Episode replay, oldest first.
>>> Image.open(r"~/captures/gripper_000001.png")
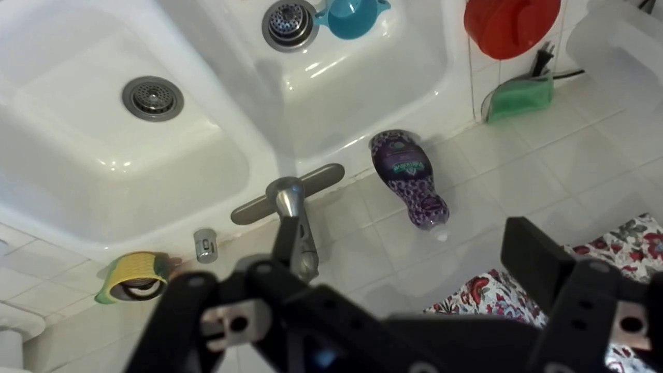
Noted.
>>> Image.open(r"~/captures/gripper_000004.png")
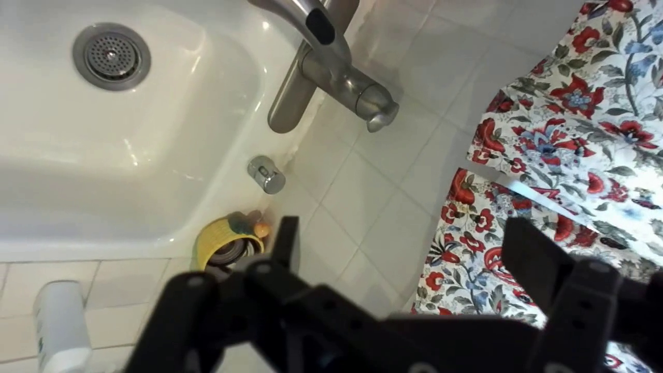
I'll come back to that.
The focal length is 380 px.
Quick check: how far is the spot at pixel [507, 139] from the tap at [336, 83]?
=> approximately 0.241m
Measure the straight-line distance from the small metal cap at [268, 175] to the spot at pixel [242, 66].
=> approximately 0.183m
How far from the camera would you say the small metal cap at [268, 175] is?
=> approximately 0.626m
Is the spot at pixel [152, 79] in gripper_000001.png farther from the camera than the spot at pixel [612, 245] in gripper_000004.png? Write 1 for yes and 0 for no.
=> 1
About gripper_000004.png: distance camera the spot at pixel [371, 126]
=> approximately 0.550m
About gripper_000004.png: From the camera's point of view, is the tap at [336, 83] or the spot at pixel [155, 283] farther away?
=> the spot at pixel [155, 283]
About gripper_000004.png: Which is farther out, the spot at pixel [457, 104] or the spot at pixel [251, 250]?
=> the spot at pixel [251, 250]
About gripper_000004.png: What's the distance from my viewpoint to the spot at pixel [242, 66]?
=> approximately 0.620m
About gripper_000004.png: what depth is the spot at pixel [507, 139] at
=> approximately 0.355m
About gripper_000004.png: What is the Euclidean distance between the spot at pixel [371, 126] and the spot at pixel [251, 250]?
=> approximately 0.339m
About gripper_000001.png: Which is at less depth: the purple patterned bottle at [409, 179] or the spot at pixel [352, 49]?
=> the purple patterned bottle at [409, 179]
